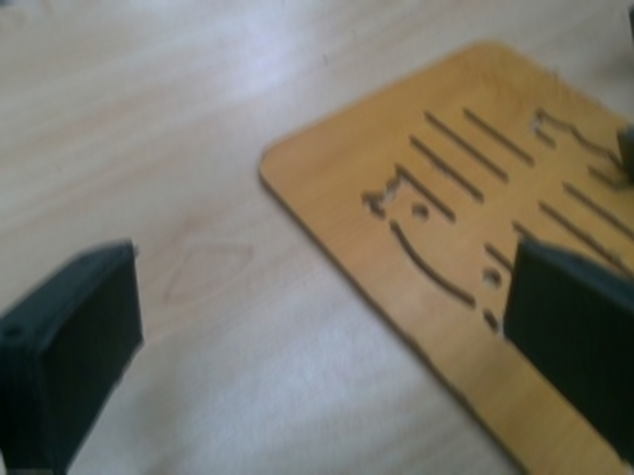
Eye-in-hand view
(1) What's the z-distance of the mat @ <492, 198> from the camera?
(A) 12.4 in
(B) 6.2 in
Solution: (B)
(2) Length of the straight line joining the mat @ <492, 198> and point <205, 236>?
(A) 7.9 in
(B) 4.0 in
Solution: (B)
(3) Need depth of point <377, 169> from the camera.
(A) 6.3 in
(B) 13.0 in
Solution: (A)
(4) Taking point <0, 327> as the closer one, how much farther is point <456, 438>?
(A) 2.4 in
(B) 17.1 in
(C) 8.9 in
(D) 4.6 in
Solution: (A)
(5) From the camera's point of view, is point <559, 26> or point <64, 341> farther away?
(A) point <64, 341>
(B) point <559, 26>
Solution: (B)
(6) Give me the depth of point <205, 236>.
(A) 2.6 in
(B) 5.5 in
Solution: (B)
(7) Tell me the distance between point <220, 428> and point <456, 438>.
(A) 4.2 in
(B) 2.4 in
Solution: (B)
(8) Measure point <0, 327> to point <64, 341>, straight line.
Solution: 0.3 in
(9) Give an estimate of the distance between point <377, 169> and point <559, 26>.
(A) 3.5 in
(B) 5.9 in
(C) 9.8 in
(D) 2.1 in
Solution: (B)
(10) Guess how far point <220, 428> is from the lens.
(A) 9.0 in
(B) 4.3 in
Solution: (B)
